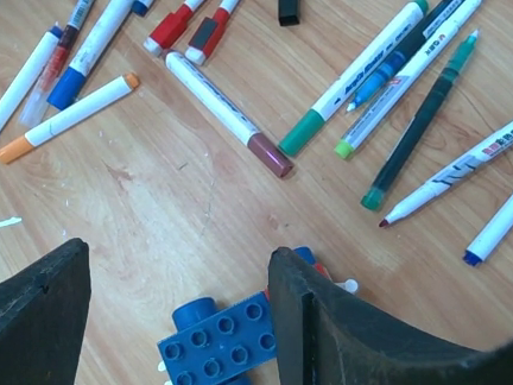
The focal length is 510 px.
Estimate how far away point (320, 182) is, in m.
0.307
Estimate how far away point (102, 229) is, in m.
0.348
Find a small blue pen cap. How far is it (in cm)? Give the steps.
Pixel: (68, 87)
Edge pixels: (54, 107), (77, 72)
Span in the image = √((77 − 54)² + (107 − 72)²) = 42 px
True span ≈ 3.0 cm
Distance = focal length × true span / span in the image = 510 × 3.0 / 42 = 36.4 cm
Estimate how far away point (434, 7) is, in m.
0.308
